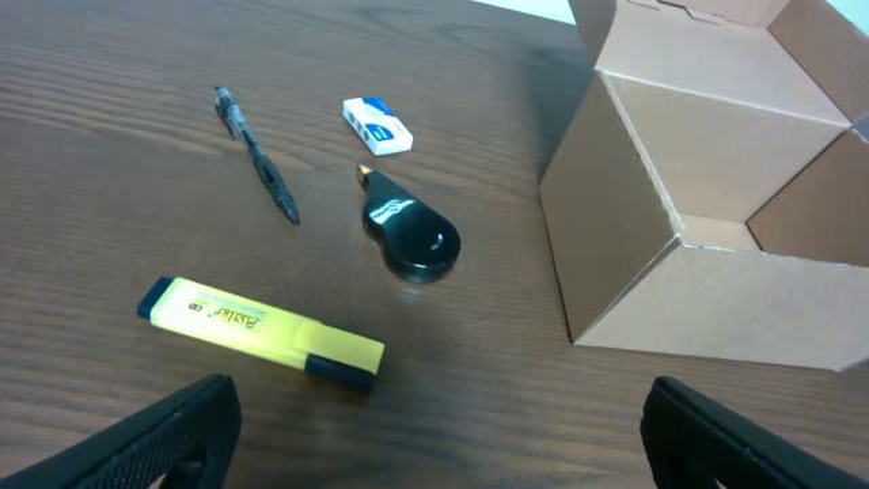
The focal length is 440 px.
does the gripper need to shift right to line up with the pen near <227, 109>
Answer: Nope
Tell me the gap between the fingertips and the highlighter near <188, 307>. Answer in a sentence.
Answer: The gap between the jaw tips and the highlighter near <188, 307> is about 16.1 cm.
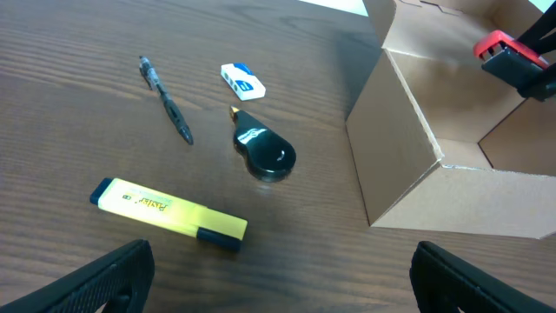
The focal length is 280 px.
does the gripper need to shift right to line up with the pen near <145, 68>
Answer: Nope
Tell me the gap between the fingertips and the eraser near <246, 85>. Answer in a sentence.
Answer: The gap between the jaw tips and the eraser near <246, 85> is about 25.0 cm.
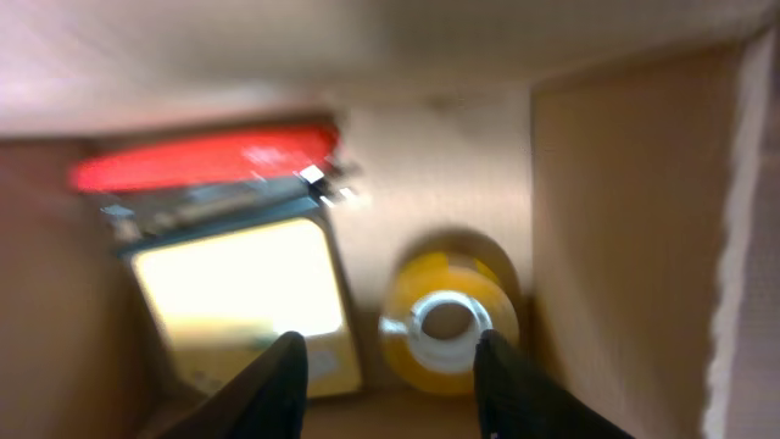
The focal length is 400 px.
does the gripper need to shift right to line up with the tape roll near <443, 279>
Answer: Yep
